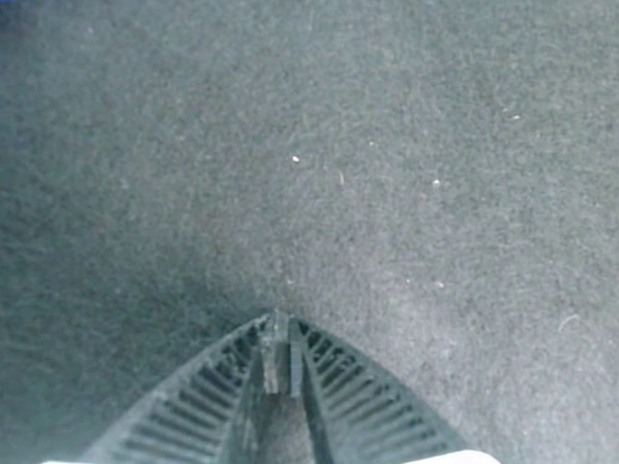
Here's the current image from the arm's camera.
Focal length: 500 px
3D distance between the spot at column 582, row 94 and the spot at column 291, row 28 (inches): 3.5
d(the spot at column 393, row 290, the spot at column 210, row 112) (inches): 2.8
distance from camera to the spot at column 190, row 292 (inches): 5.4
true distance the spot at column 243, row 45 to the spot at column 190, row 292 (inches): 2.8
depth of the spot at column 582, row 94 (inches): 6.0
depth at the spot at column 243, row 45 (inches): 5.7
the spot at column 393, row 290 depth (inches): 5.6
